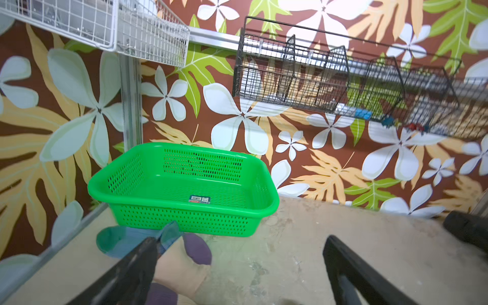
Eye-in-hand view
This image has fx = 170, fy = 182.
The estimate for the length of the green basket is 36.7 cm.
